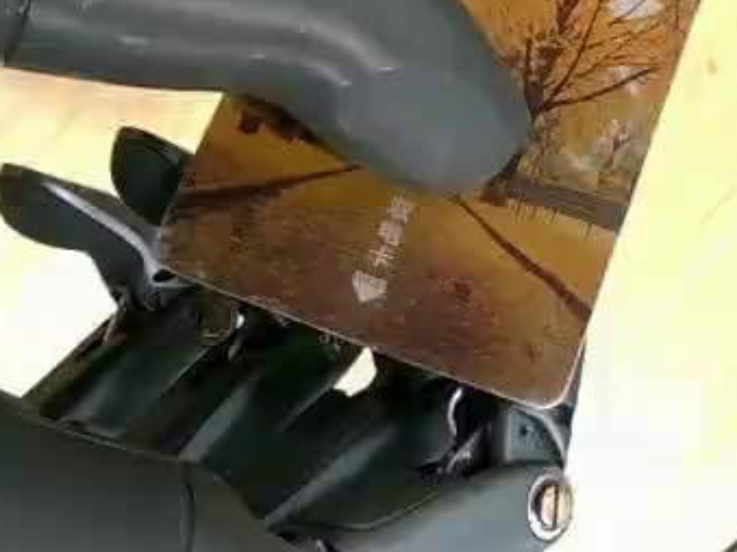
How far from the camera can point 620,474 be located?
12.34 inches

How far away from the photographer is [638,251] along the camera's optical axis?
255 mm

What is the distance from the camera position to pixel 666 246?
0.256 meters

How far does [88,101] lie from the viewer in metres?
0.202

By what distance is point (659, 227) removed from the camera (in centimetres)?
25.2

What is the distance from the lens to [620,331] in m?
0.272

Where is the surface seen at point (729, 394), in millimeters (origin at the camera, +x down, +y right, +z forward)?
(40, 122, 304)

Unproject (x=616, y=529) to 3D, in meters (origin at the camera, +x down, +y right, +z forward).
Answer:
(0.093, 0.091, 0.334)

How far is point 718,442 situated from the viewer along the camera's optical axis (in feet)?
1.044

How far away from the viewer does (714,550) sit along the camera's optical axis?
36.3 cm

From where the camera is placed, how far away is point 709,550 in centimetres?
36.3
